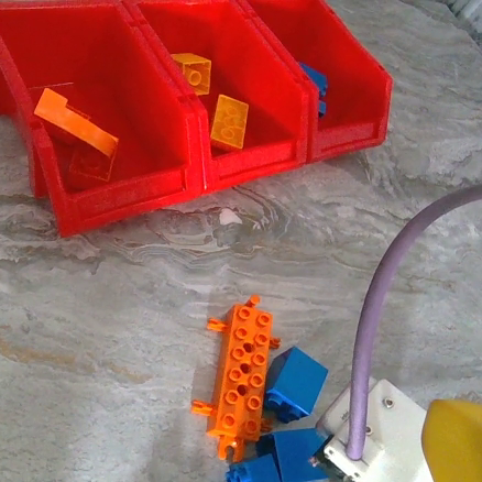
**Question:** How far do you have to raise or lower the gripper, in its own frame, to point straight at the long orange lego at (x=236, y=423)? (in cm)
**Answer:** down by 14.6

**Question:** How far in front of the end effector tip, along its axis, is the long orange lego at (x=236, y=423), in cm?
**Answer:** 14.4

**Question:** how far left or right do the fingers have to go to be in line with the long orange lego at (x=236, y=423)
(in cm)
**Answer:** right by 2.2

